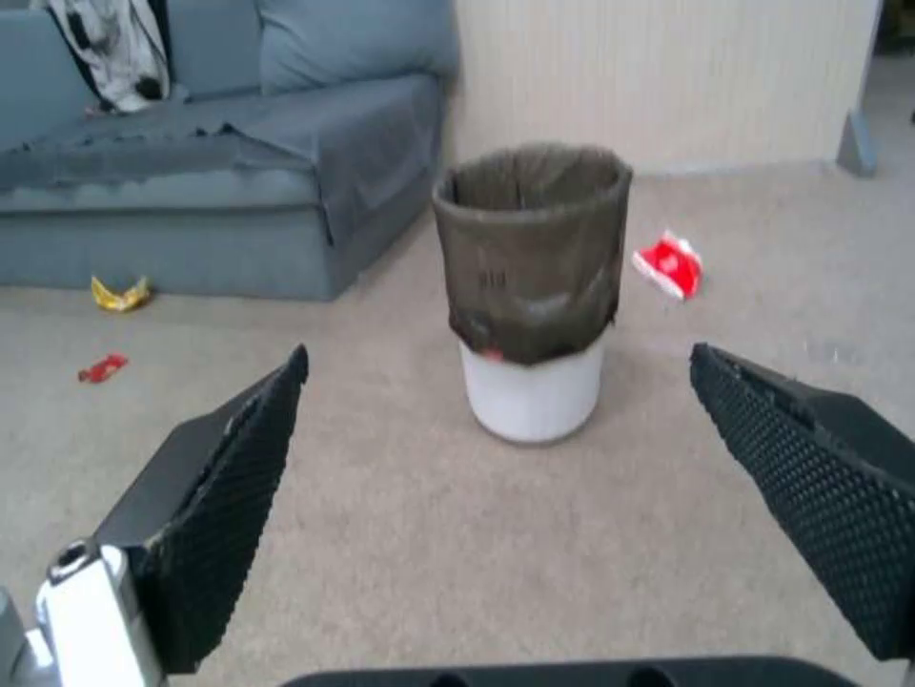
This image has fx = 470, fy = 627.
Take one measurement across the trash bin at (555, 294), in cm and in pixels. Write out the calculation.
Real size: about 23.0 cm
Opposite edges: (446, 283), (617, 301)
Size in pixels = sqrt((617 - 446)^2 + (301 - 283)^2) = 172 px
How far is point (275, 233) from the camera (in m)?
1.09
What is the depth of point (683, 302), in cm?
90.4
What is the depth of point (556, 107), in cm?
158.3
